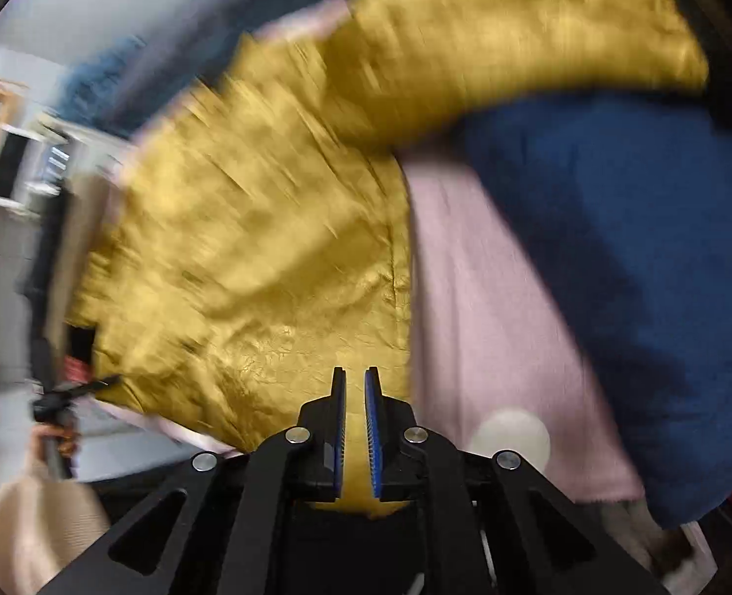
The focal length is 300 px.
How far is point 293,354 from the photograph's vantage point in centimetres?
21.4

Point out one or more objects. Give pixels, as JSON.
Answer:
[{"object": "cream ribbed sleeve", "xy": [26, 516]}]

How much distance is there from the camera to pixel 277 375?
0.21 m

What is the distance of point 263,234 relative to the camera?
21.8 centimetres

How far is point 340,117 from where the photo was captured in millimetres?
197

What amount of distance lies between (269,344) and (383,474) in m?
0.18

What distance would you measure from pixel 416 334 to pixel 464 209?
0.317 feet

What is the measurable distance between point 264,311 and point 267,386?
0.06 meters

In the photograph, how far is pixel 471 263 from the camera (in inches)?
7.89

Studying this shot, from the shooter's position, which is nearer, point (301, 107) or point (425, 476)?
point (425, 476)

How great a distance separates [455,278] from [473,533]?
0.585 ft

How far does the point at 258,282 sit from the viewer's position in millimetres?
219

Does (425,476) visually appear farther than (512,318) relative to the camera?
No

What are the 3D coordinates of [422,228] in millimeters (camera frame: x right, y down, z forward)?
(41, -51, 215)

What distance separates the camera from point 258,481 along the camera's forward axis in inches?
2.05

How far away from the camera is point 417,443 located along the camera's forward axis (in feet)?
0.22

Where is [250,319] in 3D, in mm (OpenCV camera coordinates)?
(-92, 18, 229)

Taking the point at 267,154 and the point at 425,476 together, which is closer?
the point at 425,476
